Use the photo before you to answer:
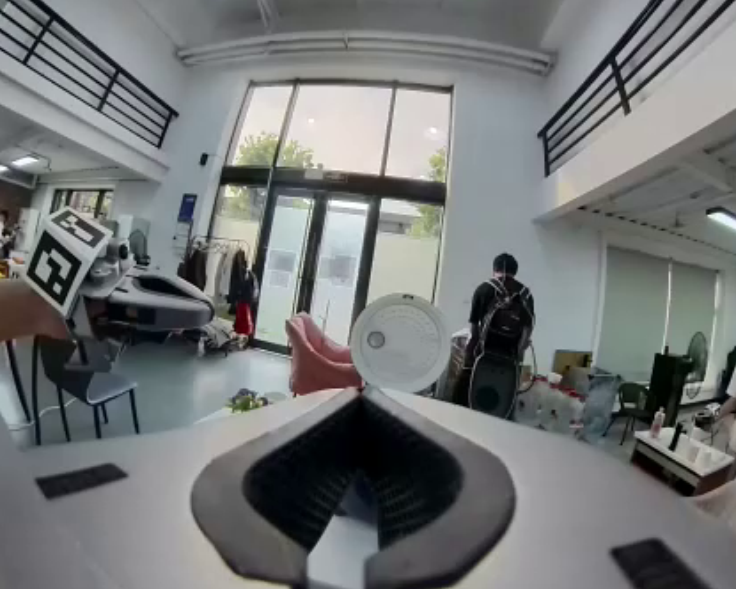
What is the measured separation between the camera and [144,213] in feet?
11.783

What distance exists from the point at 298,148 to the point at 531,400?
450.5 cm

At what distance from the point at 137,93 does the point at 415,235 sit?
4846mm

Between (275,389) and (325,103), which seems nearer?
(275,389)

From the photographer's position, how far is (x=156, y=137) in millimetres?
3316

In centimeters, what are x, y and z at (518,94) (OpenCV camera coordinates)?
(230.5, -291.9, 304.7)

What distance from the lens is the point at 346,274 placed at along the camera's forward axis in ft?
11.954

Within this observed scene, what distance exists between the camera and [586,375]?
8.967 ft

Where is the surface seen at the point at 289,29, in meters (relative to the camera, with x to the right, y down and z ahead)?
(-1.260, -4.196, 2.968)

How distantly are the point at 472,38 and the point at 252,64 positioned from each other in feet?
11.964

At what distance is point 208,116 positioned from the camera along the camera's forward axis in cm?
347.8

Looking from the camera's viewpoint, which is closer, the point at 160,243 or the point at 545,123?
the point at 545,123

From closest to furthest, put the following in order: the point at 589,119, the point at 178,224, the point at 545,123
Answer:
the point at 589,119
the point at 545,123
the point at 178,224

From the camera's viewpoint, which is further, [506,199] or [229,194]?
[229,194]

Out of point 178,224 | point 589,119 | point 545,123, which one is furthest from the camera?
point 178,224

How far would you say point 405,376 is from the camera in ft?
2.354

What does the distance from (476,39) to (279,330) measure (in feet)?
16.771

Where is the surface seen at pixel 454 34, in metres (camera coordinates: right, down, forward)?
(1.297, -3.698, 2.713)

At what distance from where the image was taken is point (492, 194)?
3174 mm

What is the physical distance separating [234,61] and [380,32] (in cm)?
259.7

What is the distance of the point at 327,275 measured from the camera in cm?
367.1

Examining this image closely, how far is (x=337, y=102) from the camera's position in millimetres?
3610

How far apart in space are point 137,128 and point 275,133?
2307 mm
